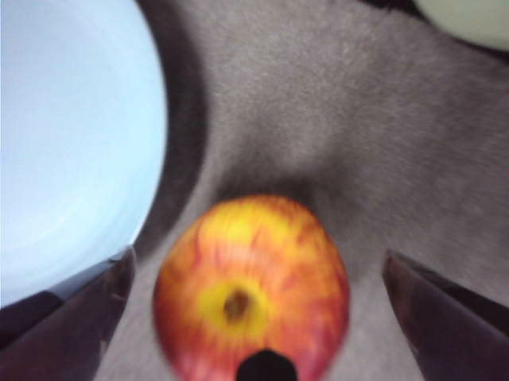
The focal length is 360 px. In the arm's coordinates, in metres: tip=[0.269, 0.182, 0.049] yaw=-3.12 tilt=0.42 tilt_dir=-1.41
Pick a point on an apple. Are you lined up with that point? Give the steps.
Apple: at (250, 278)
Spot straight below the gripper: (260, 258)
Offset right in the image ≈ -0.001 m
Offset up in the image ≈ -0.003 m
Image right, in the arm's axes = (cos(yaw), sin(yaw)) = (cos(-3.12), sin(-3.12)) = (-1.000, -0.022)
Image up, in the arm's axes = (-sin(yaw), cos(yaw)) = (0.022, -1.000)
Move = offset right · image right + offset up · image up = -0.001 · (-1.000, -0.022) + (-0.003) · (0.022, -1.000) = (0.001, 0.003) m
New position = tip + move = (0.269, 0.182) + (0.001, 0.003) = (0.270, 0.185) m
Distance to move = √(0.001² + 0.003²) = 0.003 m
Lined up (within 0.02 m)? 0.003 < 0.02, so yes
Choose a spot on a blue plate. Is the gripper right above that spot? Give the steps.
Blue plate: at (64, 143)
Spot straight below the gripper: (260, 258)
Offset right in the image ≈ -0.097 m
Offset up in the image ≈ 0.048 m
Image right, in the arm's axes = (cos(yaw), sin(yaw)) = (cos(-3.12), sin(-3.12)) = (-1.000, -0.022)
Image up, in the arm's axes = (-sin(yaw), cos(yaw)) = (0.022, -1.000)
Move = offset right · image right + offset up · image up = -0.097 · (-1.000, -0.022) + 0.048 · (0.022, -1.000) = (0.098, -0.046) m
New position = tip + move = (0.269, 0.182) + (0.098, -0.046) = (0.367, 0.136) m
Distance to move = √(0.098² + (-0.046)²) = 0.108 m
Lined up (within 0.02 m)? 0.108 ≥ 0.02, so no
